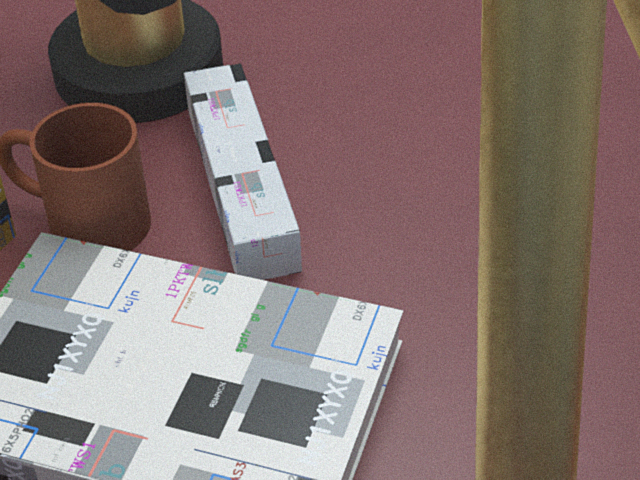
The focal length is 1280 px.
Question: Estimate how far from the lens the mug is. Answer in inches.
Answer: 31.7 inches.

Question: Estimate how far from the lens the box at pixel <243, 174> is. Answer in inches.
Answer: 33.4 inches.

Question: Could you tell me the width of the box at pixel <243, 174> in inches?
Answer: 1.8 inches.

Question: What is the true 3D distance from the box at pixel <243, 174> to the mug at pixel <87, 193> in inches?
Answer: 4.2 inches.

